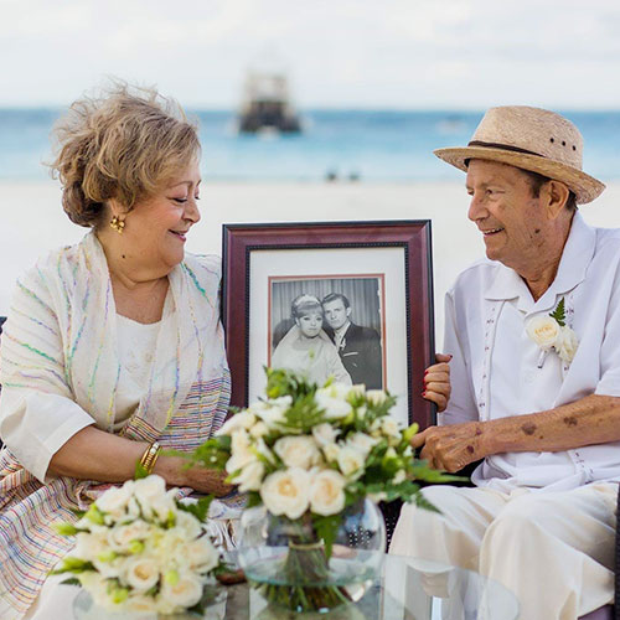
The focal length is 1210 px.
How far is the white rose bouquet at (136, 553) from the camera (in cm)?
231.8
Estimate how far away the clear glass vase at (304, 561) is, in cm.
234.8
